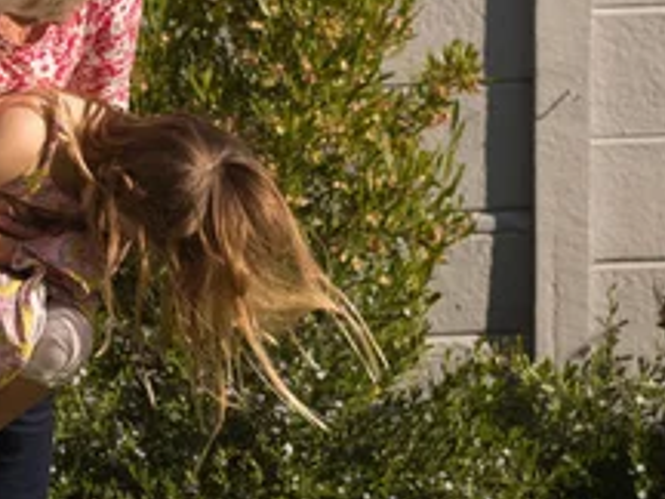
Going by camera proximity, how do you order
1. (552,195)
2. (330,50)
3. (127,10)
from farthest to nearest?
(552,195) > (330,50) > (127,10)

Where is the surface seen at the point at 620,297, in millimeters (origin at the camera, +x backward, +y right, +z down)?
(-4963, 910, 153)

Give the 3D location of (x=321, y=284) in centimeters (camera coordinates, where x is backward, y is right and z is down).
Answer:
(-353, -2, 8)

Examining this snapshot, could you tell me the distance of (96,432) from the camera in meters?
4.13

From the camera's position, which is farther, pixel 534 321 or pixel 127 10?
pixel 534 321

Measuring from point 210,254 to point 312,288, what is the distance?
0.84ft

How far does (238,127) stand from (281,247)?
40.4 inches

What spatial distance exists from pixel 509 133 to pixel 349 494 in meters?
1.39

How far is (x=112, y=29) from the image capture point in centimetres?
322

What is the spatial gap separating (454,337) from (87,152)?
2.09 metres

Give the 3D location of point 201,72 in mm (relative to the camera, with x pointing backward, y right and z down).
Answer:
(-4097, -342, -460)

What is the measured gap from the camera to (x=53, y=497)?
13.5 ft

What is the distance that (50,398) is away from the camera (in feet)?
11.6

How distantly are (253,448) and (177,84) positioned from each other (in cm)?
99

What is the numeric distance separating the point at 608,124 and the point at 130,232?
2.21 meters

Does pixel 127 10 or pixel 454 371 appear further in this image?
pixel 454 371

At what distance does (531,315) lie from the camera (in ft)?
16.2

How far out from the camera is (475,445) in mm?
4202

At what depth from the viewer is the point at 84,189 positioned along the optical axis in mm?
3139

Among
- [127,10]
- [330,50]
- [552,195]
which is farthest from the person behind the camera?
[552,195]

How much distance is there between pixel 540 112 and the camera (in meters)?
4.82

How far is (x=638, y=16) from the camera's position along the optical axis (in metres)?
4.84
